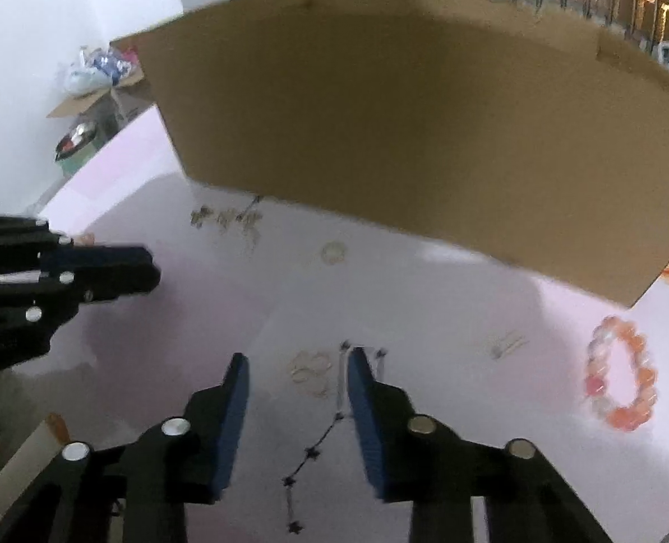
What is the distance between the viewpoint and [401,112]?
120 millimetres

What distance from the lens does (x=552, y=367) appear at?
0.400 ft

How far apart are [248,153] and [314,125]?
0.159 ft

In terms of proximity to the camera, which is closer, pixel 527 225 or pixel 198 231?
pixel 527 225

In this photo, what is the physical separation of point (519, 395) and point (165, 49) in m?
0.226

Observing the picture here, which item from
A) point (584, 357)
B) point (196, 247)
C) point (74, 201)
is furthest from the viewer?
point (74, 201)

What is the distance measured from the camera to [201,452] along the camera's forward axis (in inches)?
2.61

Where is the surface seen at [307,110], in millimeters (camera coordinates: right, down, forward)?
(-10, -69, 137)

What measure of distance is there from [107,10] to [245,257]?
153.1cm

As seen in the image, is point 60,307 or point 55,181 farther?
point 55,181

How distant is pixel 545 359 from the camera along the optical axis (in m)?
0.125

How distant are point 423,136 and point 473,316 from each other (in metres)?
0.078

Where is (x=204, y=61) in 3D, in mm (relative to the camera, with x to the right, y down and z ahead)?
(-58, -100, 132)

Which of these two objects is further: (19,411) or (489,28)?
(19,411)

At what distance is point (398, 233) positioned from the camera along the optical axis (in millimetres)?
173

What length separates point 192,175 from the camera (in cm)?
21.0

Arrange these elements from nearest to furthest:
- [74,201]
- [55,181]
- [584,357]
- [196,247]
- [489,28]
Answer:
[489,28] < [584,357] < [196,247] < [74,201] < [55,181]

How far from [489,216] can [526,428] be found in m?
0.089

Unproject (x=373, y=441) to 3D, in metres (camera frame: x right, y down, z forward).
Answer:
(0.010, 0.042, 0.078)

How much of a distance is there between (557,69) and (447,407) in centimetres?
12.4

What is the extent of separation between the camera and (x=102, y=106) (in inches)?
35.57

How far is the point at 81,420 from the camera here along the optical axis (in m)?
0.116

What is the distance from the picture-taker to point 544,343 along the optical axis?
0.129 m
